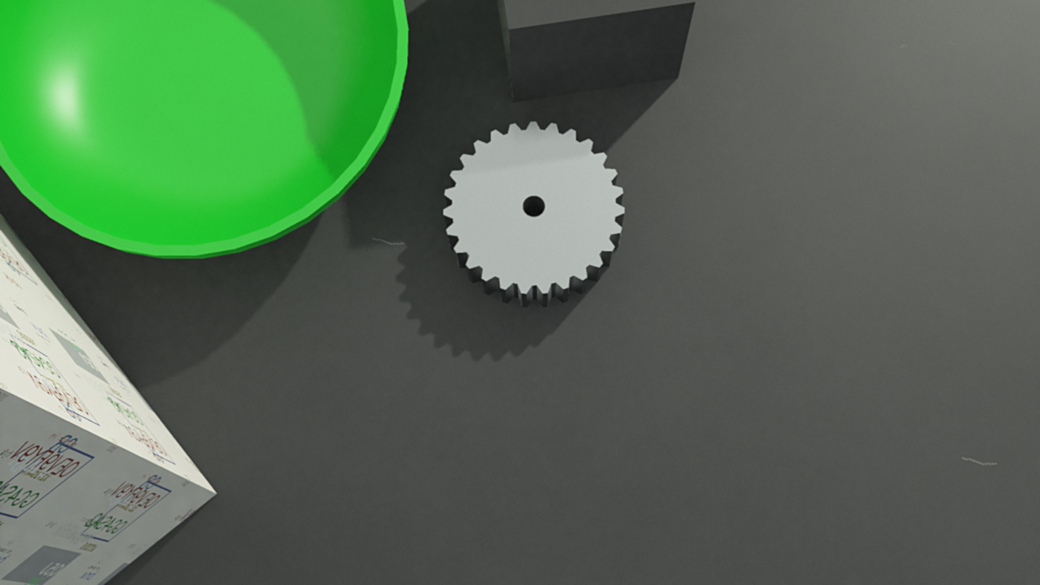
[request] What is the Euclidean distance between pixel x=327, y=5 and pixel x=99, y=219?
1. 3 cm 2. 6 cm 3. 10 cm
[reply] 3.
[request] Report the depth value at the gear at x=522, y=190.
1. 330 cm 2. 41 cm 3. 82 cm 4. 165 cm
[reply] 2.
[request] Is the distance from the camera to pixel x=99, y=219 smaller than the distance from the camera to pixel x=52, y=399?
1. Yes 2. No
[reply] 2.
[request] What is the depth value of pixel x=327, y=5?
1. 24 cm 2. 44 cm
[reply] 2.
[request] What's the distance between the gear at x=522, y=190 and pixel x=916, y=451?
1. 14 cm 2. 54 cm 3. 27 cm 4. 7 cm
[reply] 1.
